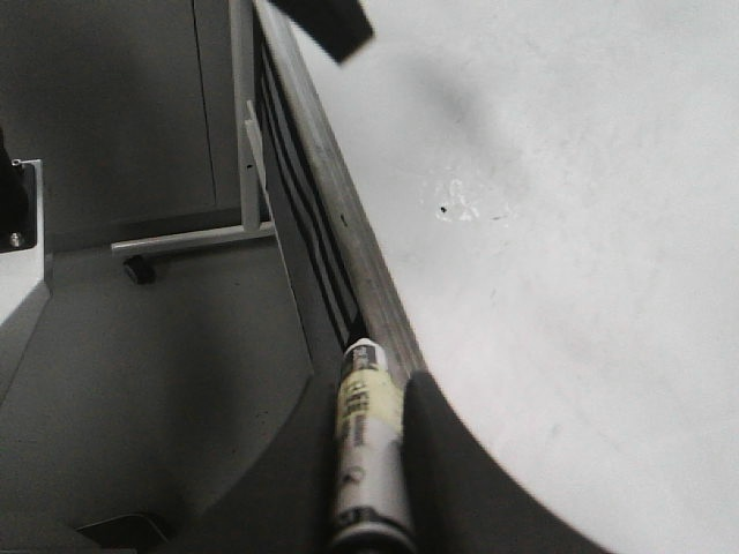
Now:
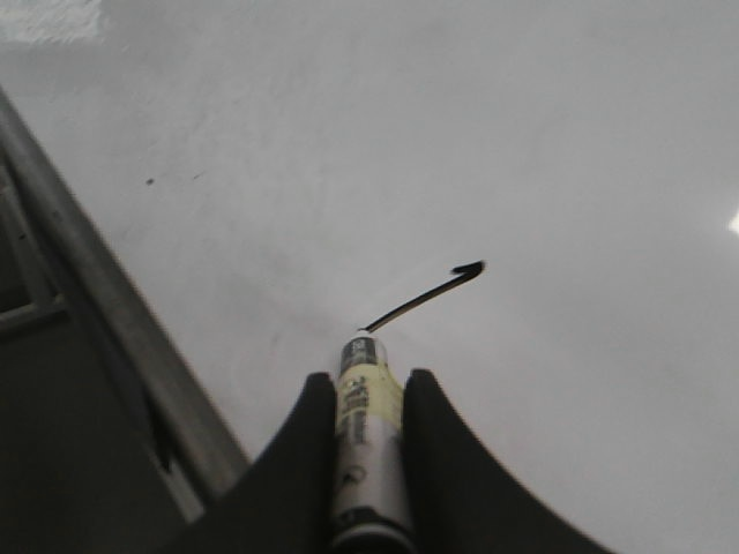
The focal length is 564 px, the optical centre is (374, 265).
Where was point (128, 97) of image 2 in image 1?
[435, 109]
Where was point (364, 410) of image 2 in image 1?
moved
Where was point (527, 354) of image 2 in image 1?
out of view
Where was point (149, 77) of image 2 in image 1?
[462, 92]
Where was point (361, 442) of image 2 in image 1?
moved
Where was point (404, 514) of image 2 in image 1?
on the gripper
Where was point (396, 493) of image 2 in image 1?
on the gripper
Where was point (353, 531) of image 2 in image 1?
on the gripper
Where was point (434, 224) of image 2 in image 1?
out of view
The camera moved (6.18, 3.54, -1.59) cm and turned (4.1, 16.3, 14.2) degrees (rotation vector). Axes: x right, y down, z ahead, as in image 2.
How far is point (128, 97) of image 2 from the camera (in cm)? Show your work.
Same point in image 1: (435, 109)
Lens distortion: small
With the camera's turn undone = (435, 109) rotated by (-4.1, -16.3, -14.2) degrees = (240, 159)
Shift in x = 240 - 128 = 112 px
Pixels from centre = 240 - 374 = -134 px
Depth = (focal length × move right - pixels from centre × move ahead) / shift = (564 × 6.18 - (-134) × (-1.59)) / 112 = (3485.52 - 213.06) / 112 = 3272.46 / 112 = 29.2 cm
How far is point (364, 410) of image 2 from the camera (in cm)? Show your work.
Same point in image 1: it moved, so can't triangulate
Depth ≈ 10.3 cm
